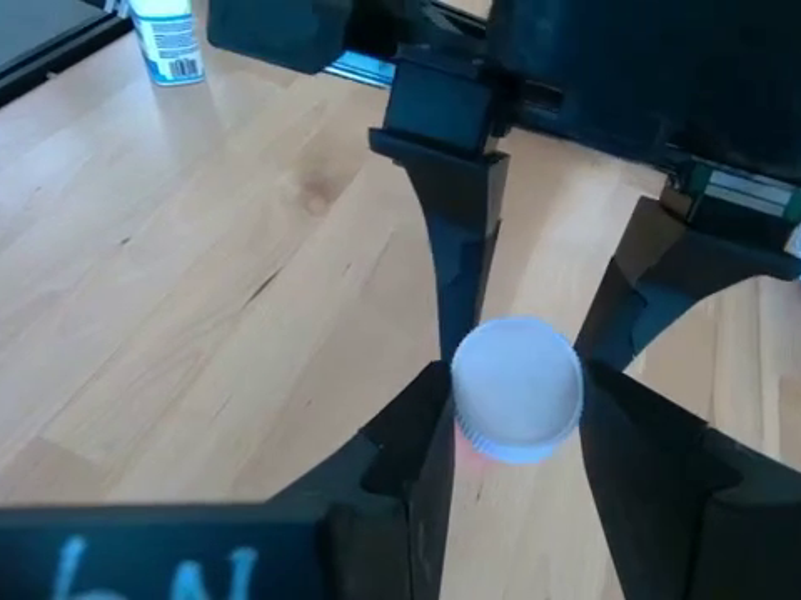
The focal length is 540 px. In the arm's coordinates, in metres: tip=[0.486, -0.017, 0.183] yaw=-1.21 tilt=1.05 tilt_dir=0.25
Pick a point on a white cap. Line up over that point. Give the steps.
White cap: at (514, 365)
Spot straight below the gripper: (522, 390)
Error right in the image ~ -0.004 m
Error up in the image ~ 0.000 m
Image right, in the arm's axes = (cos(yaw), sin(yaw)) = (cos(-1.21), sin(-1.21)) = (0.353, -0.936)
Image up, in the arm's axes = (-sin(yaw), cos(yaw)) = (0.936, 0.353)
Move = error right * image right + error up * image up = -0.004 * (0.353, -0.936) + 0.000 * (0.936, 0.353) = (-0.001, 0.004) m
New position = tip + move = (0.486, -0.017) + (-0.001, 0.004) = (0.485, -0.013) m
Length of the move = sqrt((-0.001)**2 + 0.004**2) = 0.004 m
Already lined up (within 0.02 m)? 0.004 < 0.02, so yes
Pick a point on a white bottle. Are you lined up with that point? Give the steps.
White bottle: at (181, 67)
Spot straight below the gripper: (522, 390)
Error right in the image ~ -0.205 m
Error up in the image ~ 0.335 m
Image right, in the arm's axes = (cos(yaw), sin(yaw)) = (cos(-1.21), sin(-1.21)) = (0.353, -0.936)
Image up, in the arm's axes = (-sin(yaw), cos(yaw)) = (0.936, 0.353)
Move = error right * image right + error up * image up = -0.205 * (0.353, -0.936) + 0.335 * (0.936, 0.353) = (0.241, 0.310) m
New position = tip + move = (0.486, -0.017) + (0.241, 0.310) = (0.727, 0.293) m
Length of the move = sqrt(0.241**2 + 0.310**2) = 0.393 m
Lined up (within 0.02 m)? 0.393 >= 0.02, so no
